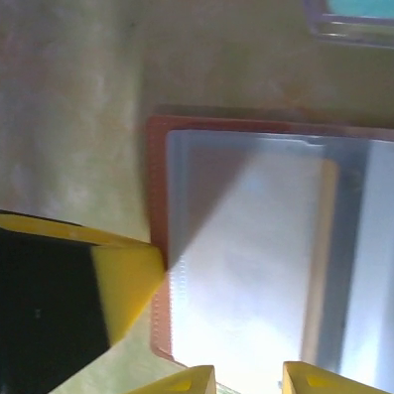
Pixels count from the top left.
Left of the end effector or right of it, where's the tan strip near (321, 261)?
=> right
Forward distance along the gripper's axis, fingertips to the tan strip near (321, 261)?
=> 4.3cm
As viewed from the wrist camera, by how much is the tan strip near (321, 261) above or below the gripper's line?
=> 0.9cm up
